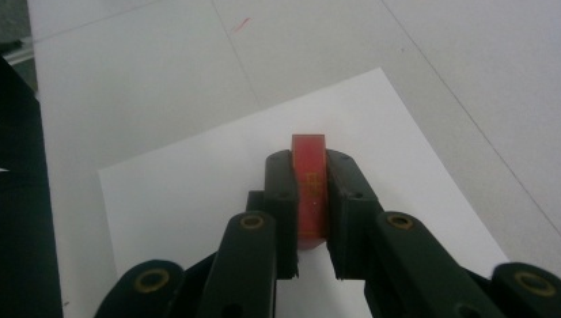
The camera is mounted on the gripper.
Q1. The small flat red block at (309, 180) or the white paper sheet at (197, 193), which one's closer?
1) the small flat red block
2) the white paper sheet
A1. 1)

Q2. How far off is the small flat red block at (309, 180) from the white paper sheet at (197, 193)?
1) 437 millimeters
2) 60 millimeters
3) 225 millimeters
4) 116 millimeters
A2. 2)

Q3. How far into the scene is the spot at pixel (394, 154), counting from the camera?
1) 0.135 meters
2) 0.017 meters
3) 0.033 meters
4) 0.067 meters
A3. 1)

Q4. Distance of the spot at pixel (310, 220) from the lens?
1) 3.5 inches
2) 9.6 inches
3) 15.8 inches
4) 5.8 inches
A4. 1)

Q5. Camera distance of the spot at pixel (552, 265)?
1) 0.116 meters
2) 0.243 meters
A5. 1)

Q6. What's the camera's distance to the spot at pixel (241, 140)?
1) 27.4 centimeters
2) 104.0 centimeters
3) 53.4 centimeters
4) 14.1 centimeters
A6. 4)

